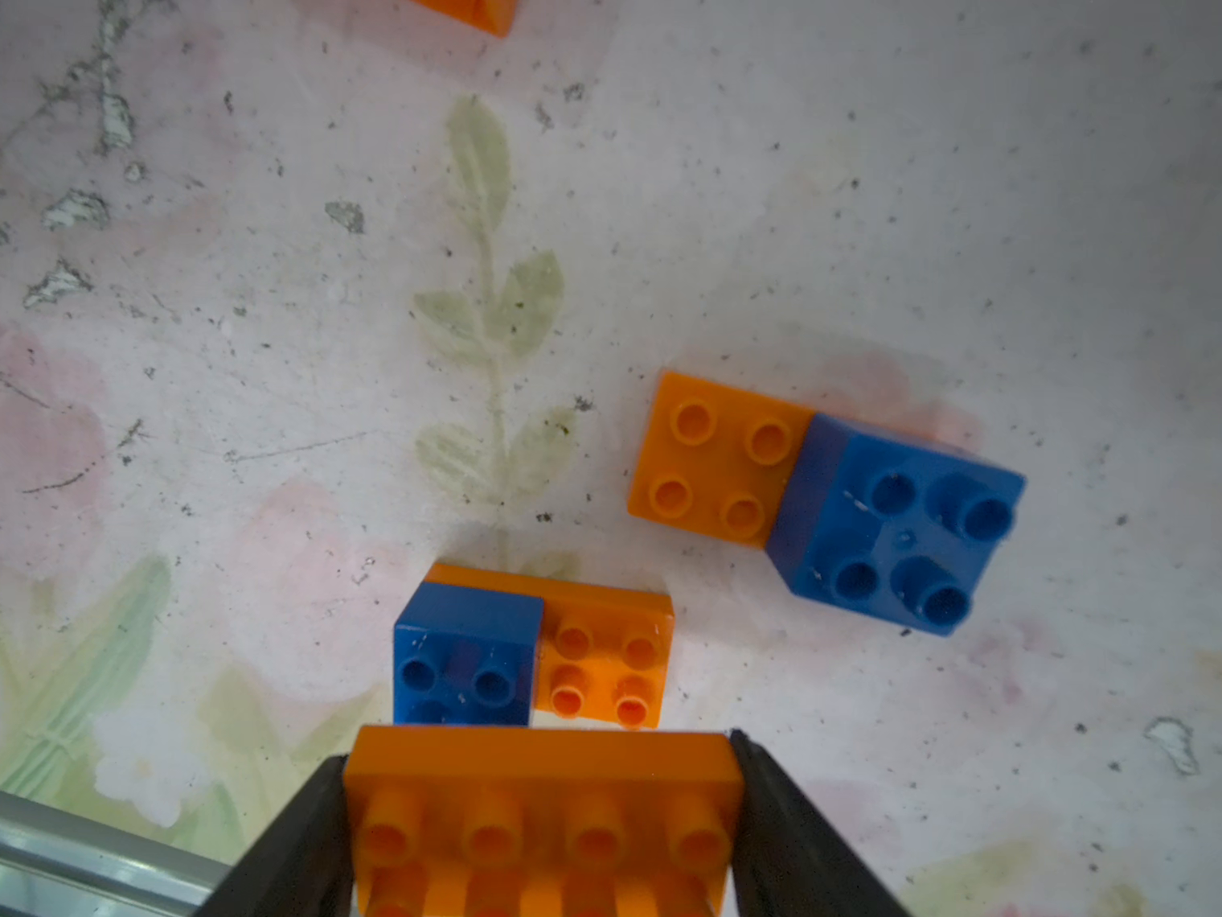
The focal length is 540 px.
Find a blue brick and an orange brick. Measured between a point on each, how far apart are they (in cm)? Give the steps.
Blue brick: at (893, 520), depth: about 9.5 cm
Orange brick: at (577, 829), depth: about 8.2 cm
Difference in the image plane: about 7.1 cm
Depth difference = 9.5 - 8.2 = 1.3 cm
Distance = sqrt(difference in the image plane^2 + depth difference^2) = sqrt(7.1^2 + 1.3^2) = 7.2 cm
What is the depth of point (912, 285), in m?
0.115
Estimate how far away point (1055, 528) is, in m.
0.124
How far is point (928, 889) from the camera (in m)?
0.154
